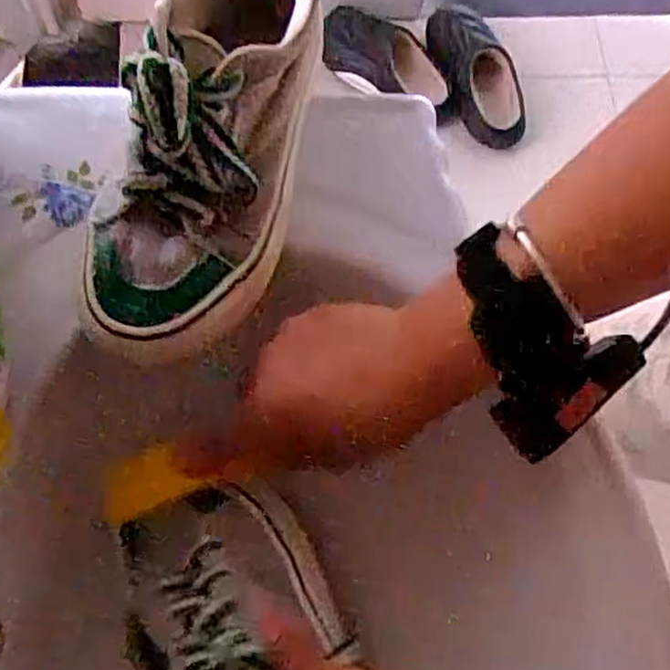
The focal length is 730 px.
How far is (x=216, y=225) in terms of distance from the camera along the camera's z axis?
358 mm

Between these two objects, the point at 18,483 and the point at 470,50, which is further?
the point at 470,50

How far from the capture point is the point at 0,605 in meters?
0.35

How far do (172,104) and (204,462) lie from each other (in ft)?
0.62

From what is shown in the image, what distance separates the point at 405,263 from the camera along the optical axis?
16.16 inches

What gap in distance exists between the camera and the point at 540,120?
1.38 meters

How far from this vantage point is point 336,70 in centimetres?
124.0

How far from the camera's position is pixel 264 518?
399 mm

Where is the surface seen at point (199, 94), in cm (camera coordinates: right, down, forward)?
(-6.3, -11.2, 33.2)

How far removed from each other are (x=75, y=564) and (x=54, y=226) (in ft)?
0.59

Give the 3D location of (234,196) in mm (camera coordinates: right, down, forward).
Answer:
(-50, -69, 357)

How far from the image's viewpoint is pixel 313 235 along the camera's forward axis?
0.40m

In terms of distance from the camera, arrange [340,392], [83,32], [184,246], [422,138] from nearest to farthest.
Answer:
1. [184,246]
2. [340,392]
3. [422,138]
4. [83,32]

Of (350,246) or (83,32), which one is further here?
(83,32)

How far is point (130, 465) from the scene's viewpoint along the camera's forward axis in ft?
1.26

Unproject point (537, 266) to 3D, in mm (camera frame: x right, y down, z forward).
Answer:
(83, -29, 303)

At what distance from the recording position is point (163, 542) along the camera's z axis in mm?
387

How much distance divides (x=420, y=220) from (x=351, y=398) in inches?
4.28

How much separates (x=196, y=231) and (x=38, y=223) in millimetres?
99

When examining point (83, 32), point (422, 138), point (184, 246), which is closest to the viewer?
point (184, 246)

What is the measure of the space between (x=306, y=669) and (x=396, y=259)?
21.4cm

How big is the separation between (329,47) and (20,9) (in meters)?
0.51

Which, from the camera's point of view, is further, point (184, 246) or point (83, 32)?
point (83, 32)
